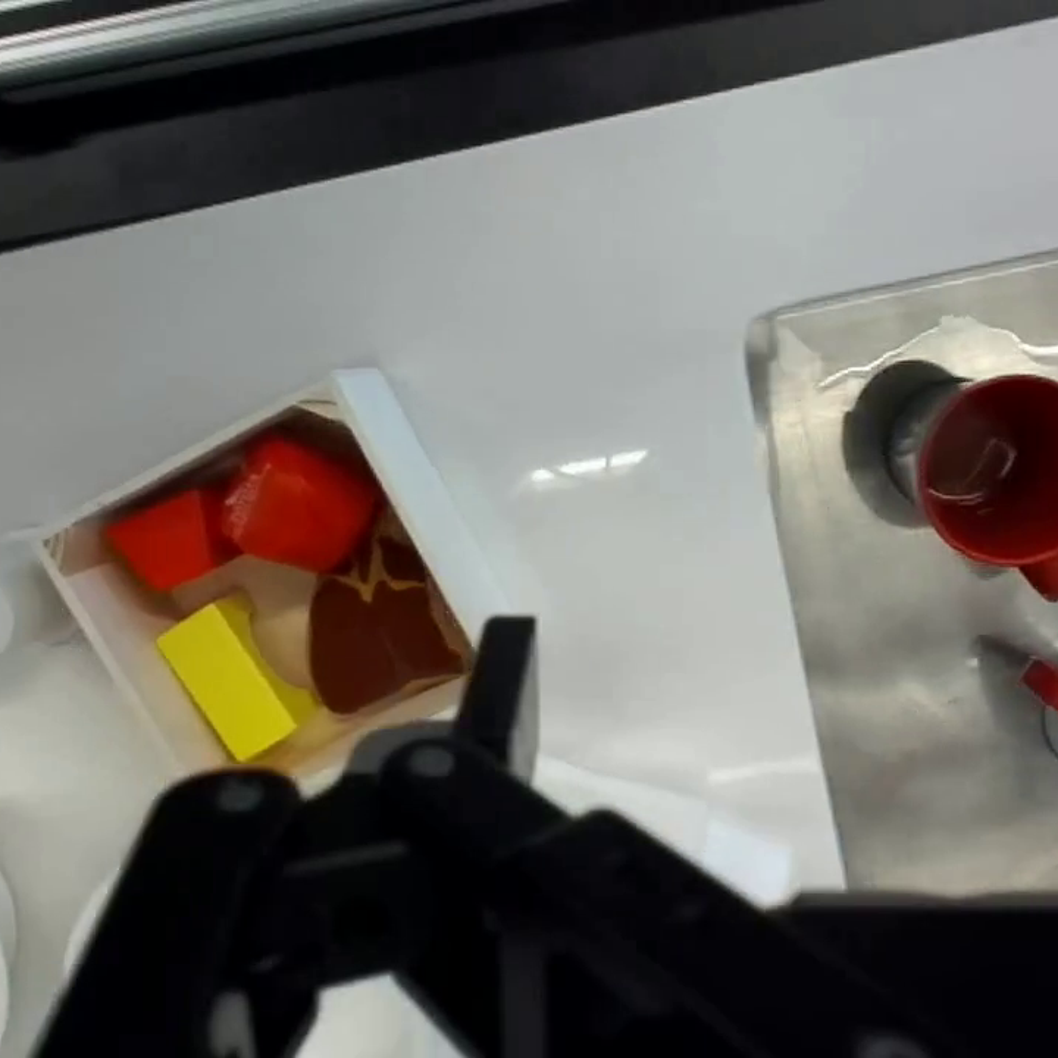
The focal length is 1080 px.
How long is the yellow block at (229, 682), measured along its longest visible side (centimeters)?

about 6.2 cm

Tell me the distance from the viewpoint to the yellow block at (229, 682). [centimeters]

about 42.3 cm

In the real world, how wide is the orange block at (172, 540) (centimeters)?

about 4.0 cm

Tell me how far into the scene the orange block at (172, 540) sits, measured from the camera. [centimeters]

about 41.1 cm

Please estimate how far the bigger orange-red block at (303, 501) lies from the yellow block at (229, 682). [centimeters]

about 8.4 cm

